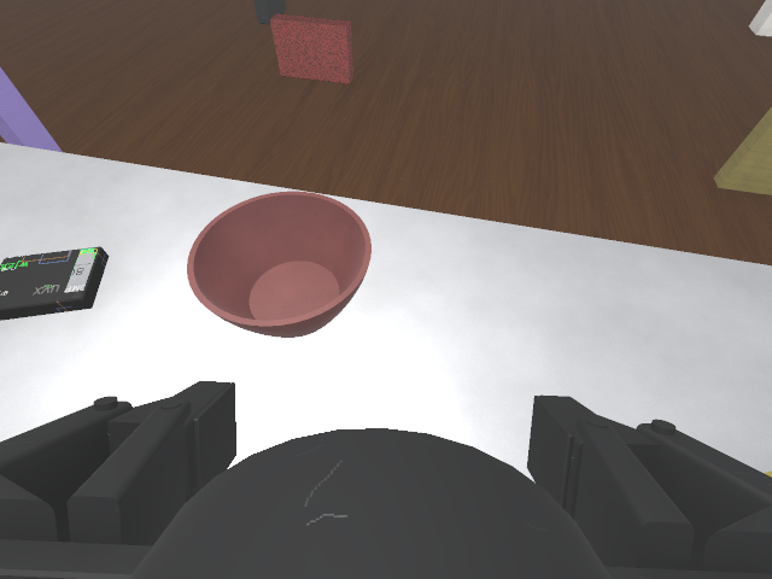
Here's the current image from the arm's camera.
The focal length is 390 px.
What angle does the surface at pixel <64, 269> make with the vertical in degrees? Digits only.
90
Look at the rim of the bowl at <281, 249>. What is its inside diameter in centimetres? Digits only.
8.4
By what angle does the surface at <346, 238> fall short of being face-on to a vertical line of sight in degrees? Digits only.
68
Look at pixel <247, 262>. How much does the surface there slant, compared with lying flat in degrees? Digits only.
63
